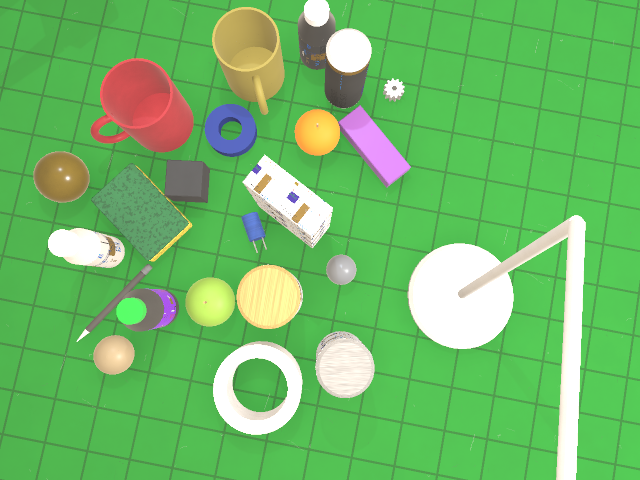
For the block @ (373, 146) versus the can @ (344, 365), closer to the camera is the can.
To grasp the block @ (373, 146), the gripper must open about four centimetres.
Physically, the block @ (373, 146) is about eleven centimetres in length.
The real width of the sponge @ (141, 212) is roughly eight centimetres.
